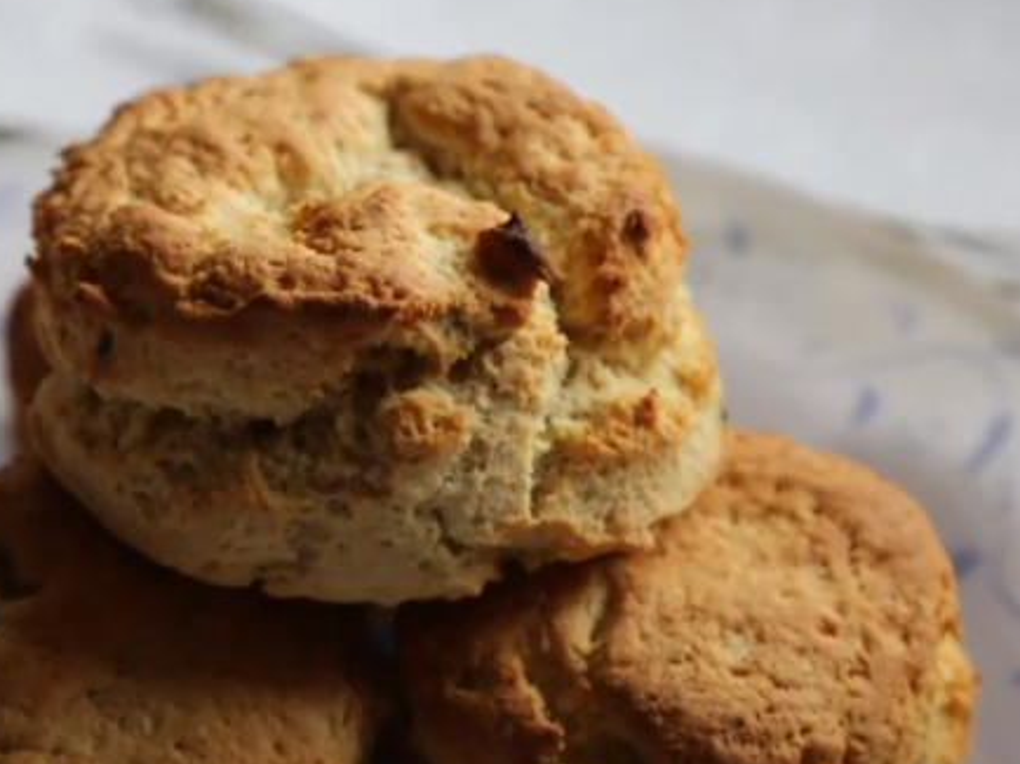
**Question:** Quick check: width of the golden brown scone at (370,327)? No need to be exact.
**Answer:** 7 cm.

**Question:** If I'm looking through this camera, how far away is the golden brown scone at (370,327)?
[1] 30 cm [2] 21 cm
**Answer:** [1]

